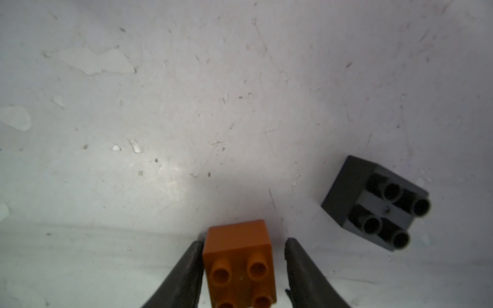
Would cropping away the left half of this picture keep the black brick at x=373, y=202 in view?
yes

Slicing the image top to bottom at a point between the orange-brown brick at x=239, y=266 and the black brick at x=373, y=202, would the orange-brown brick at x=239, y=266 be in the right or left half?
left

